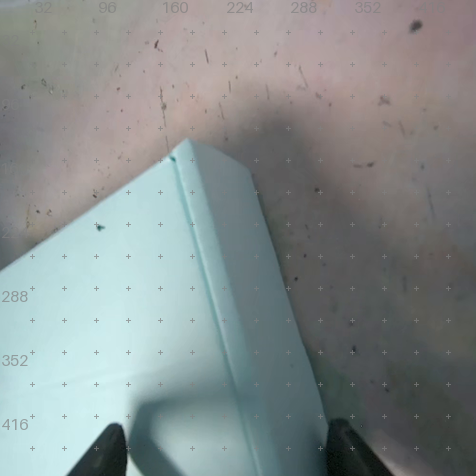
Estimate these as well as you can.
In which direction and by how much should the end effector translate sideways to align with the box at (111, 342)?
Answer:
Left 1.3 inches
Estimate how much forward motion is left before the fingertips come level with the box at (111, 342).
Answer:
Roughly 0.8 inches
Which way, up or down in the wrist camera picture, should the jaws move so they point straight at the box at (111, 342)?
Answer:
Up
